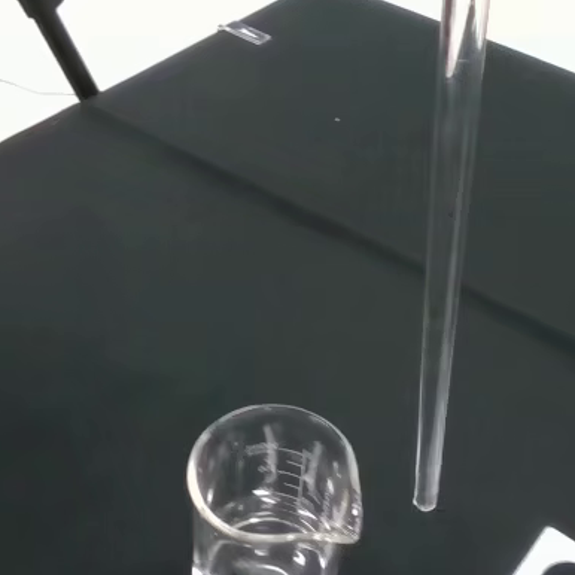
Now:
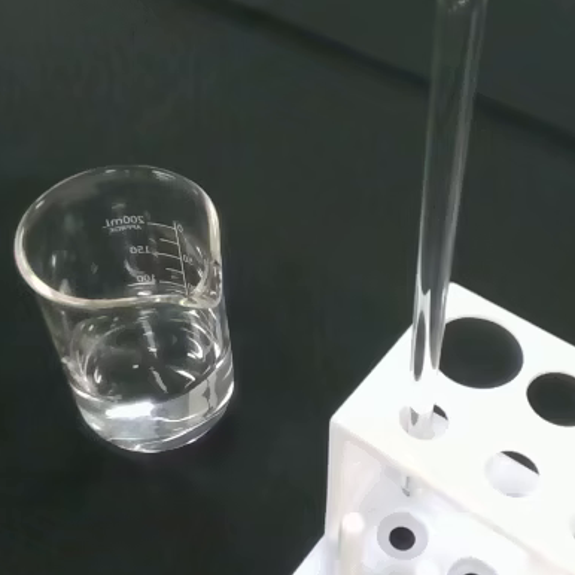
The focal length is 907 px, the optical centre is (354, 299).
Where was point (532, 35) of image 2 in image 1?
[573, 262]
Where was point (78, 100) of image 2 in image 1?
[179, 300]
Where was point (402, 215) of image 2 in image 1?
[470, 429]
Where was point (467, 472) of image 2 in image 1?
out of view
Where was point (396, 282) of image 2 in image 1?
[469, 495]
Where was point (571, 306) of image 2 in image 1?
out of view
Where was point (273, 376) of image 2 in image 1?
out of view
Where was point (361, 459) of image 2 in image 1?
out of view
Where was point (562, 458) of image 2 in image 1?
out of view
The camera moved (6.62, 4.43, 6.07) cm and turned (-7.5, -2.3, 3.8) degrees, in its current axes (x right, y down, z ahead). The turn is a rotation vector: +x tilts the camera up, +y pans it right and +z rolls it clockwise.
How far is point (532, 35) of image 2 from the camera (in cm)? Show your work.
Same point in image 1: (573, 262)
Lens distortion: small
Without the rotation = (573, 262) rotated by (7.5, 2.3, -3.8) degrees = (609, 125)
Parallax in y = 125 - 35 = 90 px
Pixels from centre = 125 - 299 = -174 px
Depth = (focal length · move down - pixels from centre · move ahead) / parallax = (907 · 4.43 - (-174) · 6.07) / 90 = (4018.01 - (-1056.18)) / 90 = 5074.19 / 90 = 56.4 cm
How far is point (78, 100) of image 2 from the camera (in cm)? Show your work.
Same point in image 1: (179, 300)
Lens distortion: small
Without the rotation = (179, 300) rotated by (7.5, 2.3, -3.8) degrees = (212, 192)
Parallax in x = 212 - 78 = 134 px
Pixels from centre = 212 - 354 = -142 px
Depth = (focal length · move right - pixels from centre · move ahead) / parallax = (907 · 6.62 - (-142) · 6.07) / 134 = (6004.34 - (-861.94)) / 134 = 6866.28 / 134 = 51.2 cm
